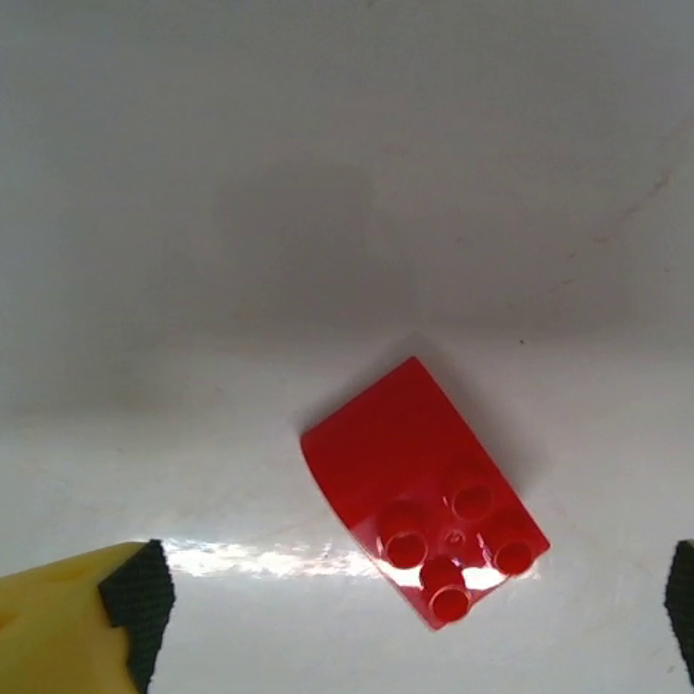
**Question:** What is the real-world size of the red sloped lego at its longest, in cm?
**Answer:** 5.1

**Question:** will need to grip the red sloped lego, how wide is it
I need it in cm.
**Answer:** 3.2

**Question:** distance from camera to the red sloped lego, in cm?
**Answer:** 12.1

